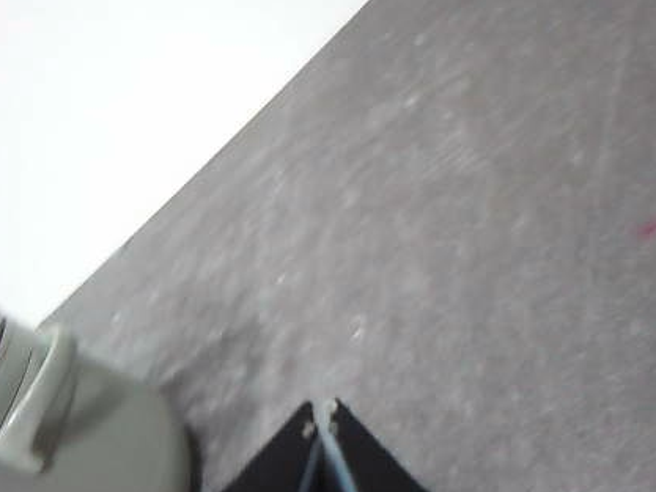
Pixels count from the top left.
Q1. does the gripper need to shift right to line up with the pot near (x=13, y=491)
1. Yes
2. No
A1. 2.

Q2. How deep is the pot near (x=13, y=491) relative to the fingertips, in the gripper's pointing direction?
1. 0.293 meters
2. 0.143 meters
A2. 2.

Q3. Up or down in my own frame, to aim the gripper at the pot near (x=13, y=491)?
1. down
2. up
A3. 1.

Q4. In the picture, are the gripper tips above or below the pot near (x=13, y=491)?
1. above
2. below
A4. 1.

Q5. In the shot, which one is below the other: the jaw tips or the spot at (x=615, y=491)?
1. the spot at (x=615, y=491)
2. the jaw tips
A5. 1.

